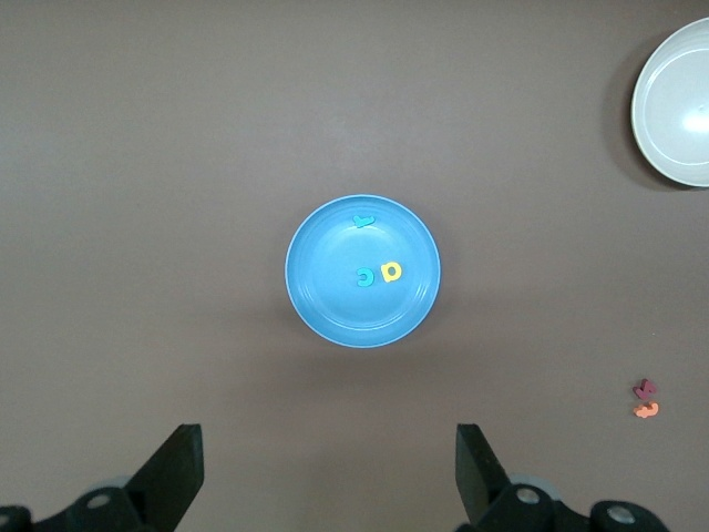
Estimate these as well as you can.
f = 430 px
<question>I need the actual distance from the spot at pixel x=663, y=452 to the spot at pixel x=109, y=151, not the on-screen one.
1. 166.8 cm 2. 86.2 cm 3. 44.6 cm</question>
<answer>2.</answer>
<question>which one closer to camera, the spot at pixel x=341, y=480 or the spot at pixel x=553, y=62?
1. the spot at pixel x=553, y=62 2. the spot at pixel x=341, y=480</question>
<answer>1.</answer>
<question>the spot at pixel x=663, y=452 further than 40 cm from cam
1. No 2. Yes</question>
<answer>2.</answer>
